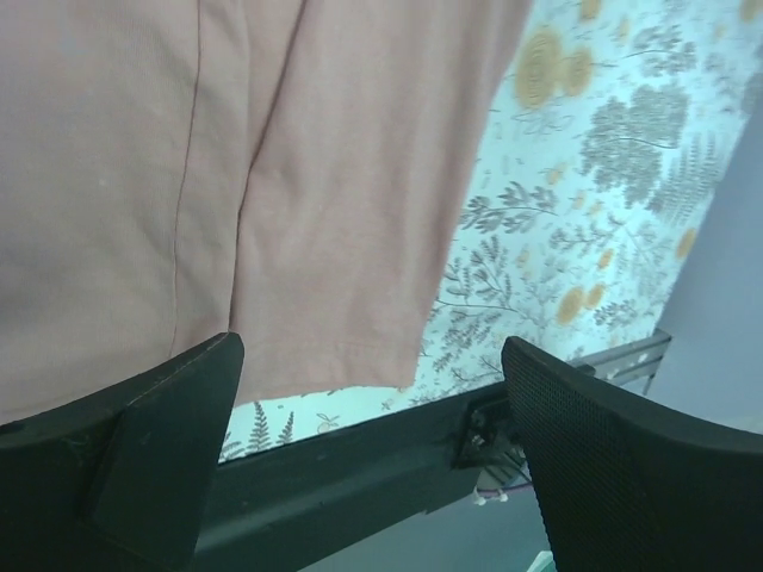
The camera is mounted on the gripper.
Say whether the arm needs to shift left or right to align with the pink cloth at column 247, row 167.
Left.
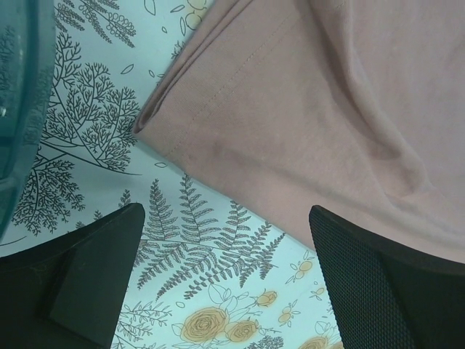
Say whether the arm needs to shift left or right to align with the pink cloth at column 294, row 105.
Right.
